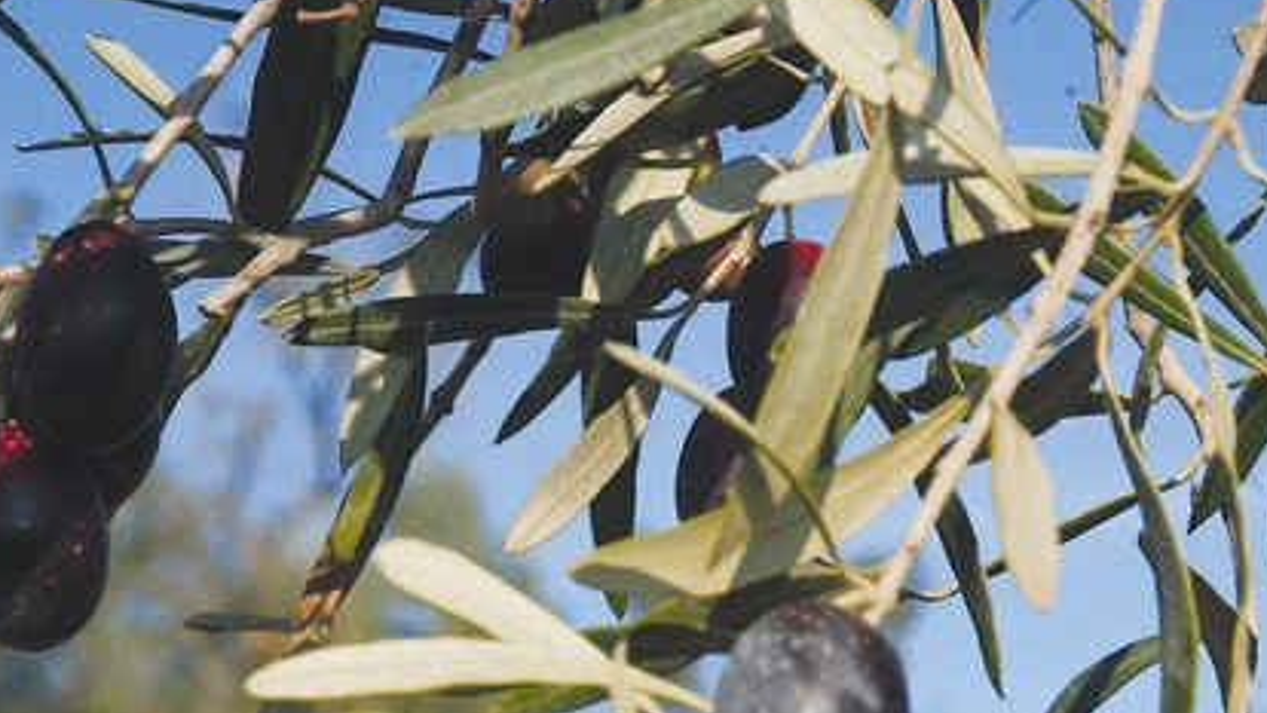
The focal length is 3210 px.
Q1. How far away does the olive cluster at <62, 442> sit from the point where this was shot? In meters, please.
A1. 0.351 meters

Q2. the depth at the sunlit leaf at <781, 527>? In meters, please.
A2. 0.277 meters

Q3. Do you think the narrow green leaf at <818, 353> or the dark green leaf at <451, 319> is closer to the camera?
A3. the narrow green leaf

